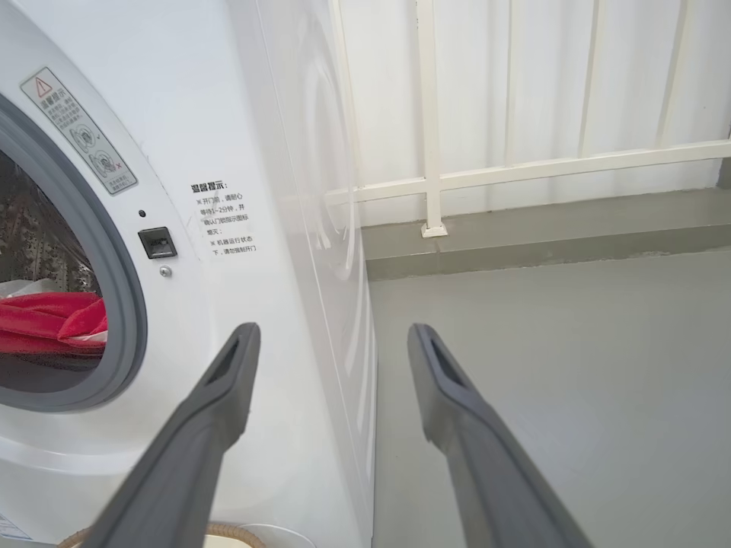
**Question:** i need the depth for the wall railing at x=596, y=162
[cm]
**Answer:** 94.3

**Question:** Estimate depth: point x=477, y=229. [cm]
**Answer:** 105.3

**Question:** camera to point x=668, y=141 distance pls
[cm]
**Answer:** 95.2

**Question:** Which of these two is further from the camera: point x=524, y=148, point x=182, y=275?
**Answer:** point x=524, y=148

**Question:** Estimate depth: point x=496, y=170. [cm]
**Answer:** 95.9

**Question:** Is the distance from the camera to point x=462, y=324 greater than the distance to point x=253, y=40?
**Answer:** Yes

